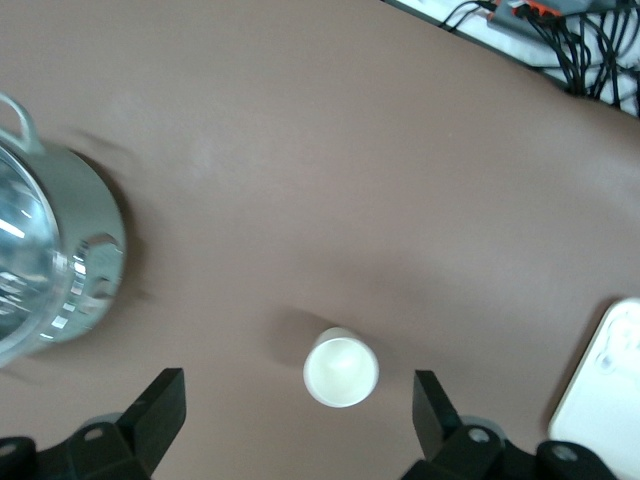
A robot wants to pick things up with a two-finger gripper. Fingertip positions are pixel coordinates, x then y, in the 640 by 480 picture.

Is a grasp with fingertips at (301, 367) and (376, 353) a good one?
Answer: Yes

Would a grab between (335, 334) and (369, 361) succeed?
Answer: No

